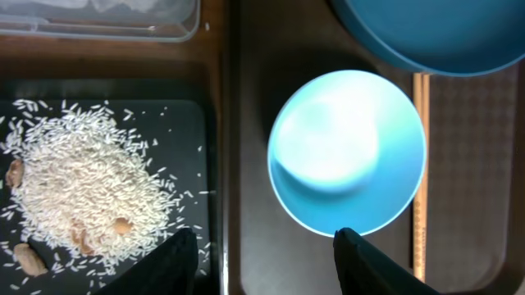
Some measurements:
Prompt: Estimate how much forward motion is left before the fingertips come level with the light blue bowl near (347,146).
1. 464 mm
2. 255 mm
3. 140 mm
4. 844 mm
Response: 3. 140 mm

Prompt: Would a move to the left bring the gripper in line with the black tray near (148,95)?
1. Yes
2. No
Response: 1. Yes

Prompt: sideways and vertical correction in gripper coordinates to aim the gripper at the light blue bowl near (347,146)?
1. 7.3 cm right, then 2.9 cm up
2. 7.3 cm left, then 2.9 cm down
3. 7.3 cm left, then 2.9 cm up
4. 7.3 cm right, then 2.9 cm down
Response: 4. 7.3 cm right, then 2.9 cm down

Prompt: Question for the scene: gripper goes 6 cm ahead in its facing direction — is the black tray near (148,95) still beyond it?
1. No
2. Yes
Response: 2. Yes

